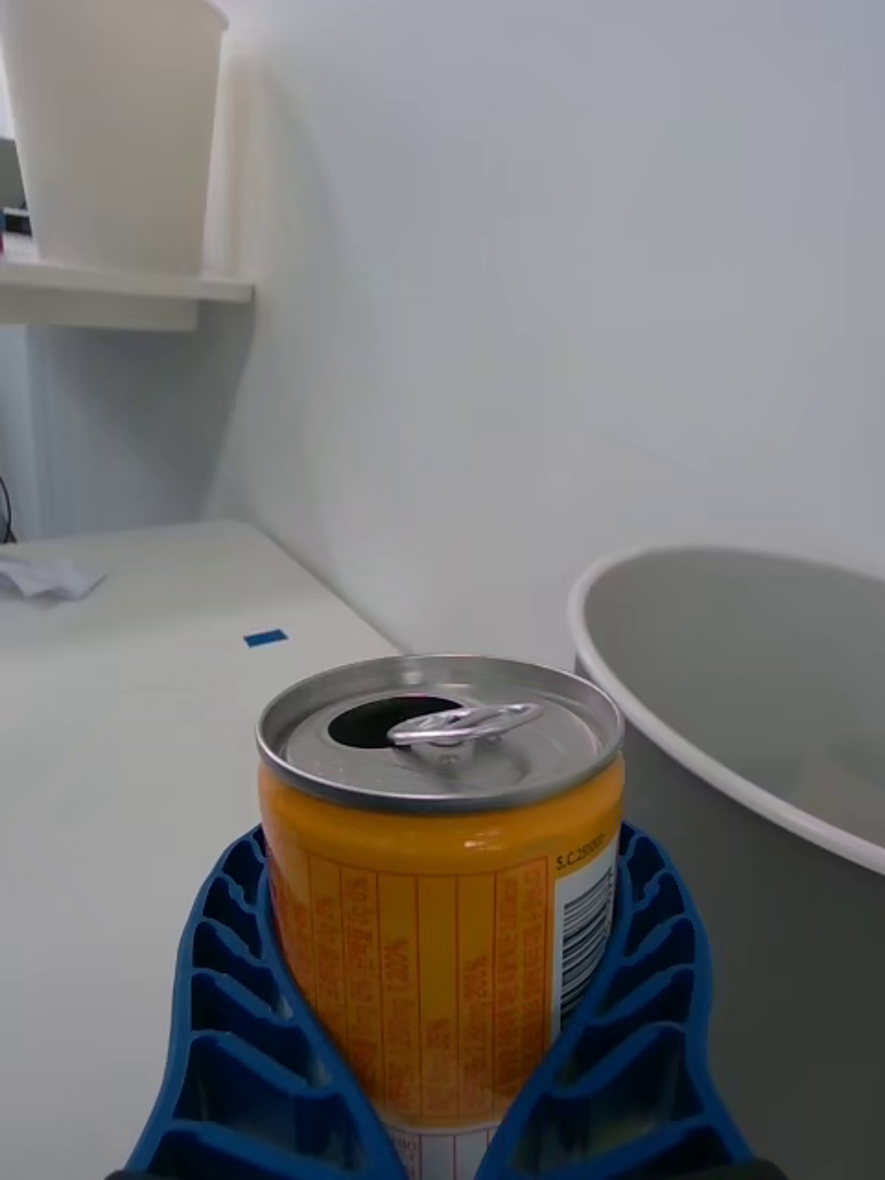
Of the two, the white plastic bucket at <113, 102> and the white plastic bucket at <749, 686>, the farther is the white plastic bucket at <113, 102>.
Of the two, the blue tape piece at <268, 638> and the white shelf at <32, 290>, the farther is the white shelf.
